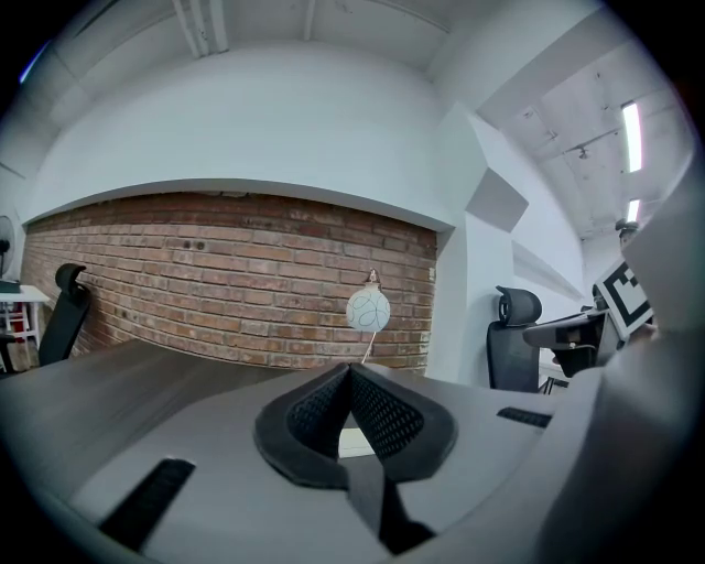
Input: need distance the surface at (458, 283) to the surface at (224, 159)
(Unit: inches)
Output: My estimate is 41.4 inches.
Input: how far away is the surface at (372, 205) from the camera in this shot
(Unit: inches)
Output: Estimated at 23.9 inches.
Input: Give me the range from the camera to the surface at (446, 236). (Unit: inches)
Output: About 28.5 inches from the camera.
Input: Depth to the surface at (224, 159), please. (Unit: inches)
Output: The depth is 17.4 inches.
Input: Distance of the surface at (458, 283) from the lens? (Unit: inches)
Output: The surface at (458, 283) sits about 25.0 inches away.
